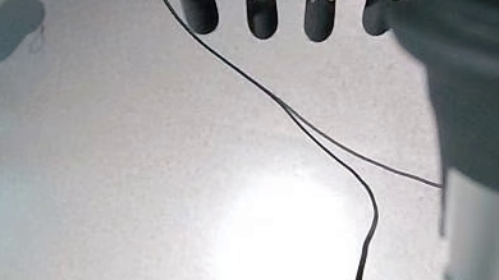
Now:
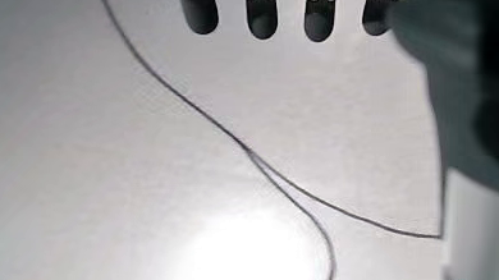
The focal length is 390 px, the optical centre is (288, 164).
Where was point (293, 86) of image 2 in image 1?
[335, 44]
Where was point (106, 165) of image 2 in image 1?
[155, 125]
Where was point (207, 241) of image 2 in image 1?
[250, 197]
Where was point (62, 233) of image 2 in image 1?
[117, 188]
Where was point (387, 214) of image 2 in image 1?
[428, 172]
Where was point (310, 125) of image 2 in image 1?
[351, 84]
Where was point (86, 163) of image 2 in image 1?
[137, 123]
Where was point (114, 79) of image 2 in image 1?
[160, 42]
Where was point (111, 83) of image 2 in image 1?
[158, 46]
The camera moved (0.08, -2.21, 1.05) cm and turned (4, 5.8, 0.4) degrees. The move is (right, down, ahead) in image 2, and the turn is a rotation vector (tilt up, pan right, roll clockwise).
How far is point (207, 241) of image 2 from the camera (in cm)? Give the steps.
Same point in image 1: (250, 197)
Lens distortion: small
Corrected for the turn = (250, 197) rotated by (-4, -5.8, -0.4) degrees = (209, 226)
Parallax in y = 226 − 241 = -15 px
Pixels from centre = 226 − 164 = 62 px
Depth = (focal length × move down − pixels from centre × move ahead) / parallax = (390 × (-2.21) − 62 × 1.05) / (-15) = (-861.9 − 65.1) / (-15) = -927 / (-15) = 61.8 cm
